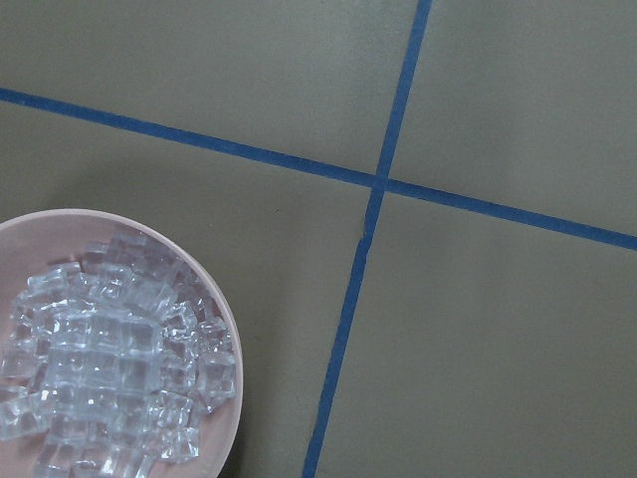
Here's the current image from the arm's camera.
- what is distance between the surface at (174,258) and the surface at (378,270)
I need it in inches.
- 6.0 in.
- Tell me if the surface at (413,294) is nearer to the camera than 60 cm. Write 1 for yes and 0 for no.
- 1
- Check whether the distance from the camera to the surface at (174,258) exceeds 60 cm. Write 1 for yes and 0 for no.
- 0
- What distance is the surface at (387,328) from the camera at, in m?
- 0.356 m.
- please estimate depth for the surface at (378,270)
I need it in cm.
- 35.7 cm.
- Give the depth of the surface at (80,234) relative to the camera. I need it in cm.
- 30.0 cm.
